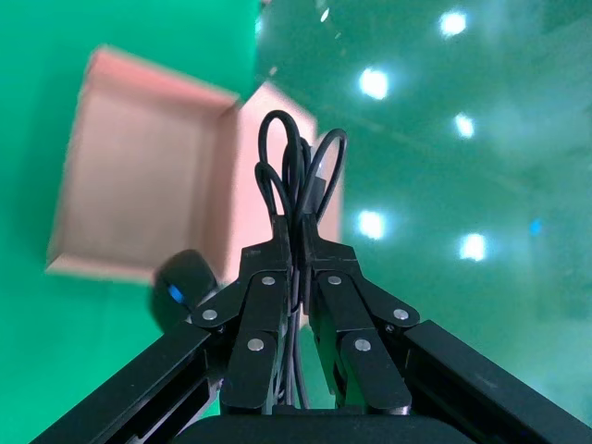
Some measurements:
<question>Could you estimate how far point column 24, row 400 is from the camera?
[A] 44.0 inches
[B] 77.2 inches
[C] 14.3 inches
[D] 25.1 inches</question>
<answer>[C]</answer>
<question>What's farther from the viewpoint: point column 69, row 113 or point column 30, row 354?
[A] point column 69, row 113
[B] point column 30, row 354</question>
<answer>[A]</answer>
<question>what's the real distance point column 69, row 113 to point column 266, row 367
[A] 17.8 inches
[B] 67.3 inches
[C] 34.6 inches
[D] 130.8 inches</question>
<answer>[A]</answer>
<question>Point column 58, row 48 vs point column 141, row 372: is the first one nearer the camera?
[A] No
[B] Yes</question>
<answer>[A]</answer>
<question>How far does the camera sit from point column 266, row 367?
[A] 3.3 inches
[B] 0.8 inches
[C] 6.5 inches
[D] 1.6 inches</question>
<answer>[A]</answer>
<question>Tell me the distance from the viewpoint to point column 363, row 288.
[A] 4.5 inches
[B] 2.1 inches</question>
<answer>[A]</answer>
